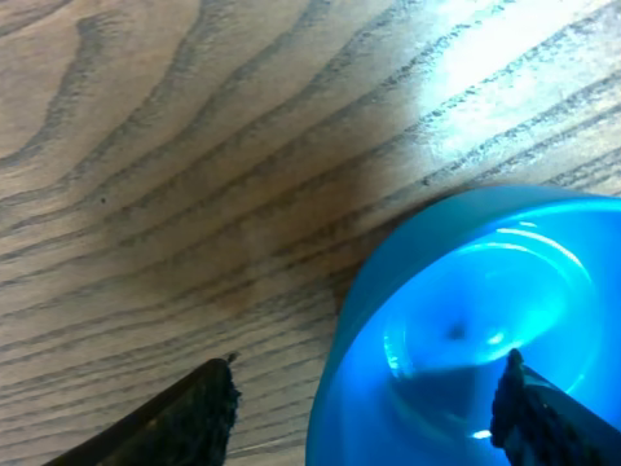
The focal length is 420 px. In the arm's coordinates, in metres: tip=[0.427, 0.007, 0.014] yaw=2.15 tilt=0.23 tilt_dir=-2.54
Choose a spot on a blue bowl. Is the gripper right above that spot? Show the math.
Blue bowl: at (620, 285)
Spot straight below the gripper: (369, 376)
Gap right in the picture: about 0.058 m
Gap up in the picture: about 0.021 m
Picture right, in the arm's axes = (cos(yaw), sin(yaw)) = (cos(2.15), sin(2.15)) = (-0.547, 0.837)
Picture up, in the arm's axes = (-sin(yaw), cos(yaw)) = (-0.837, -0.547)
Move = gap right * picture right + gap up * picture up = 0.058 * (-0.547, 0.837) + 0.021 * (-0.837, -0.547) = (-0.049, 0.037) m
Goal = tip + move = (0.427, 0.007) + (-0.049, 0.037) = (0.378, 0.044) m
Length of the move = sqrt((-0.049)^2 + 0.037^2) = 0.061 m
Lined up (within 0.02 m)? 0.061 >= 0.02, so no
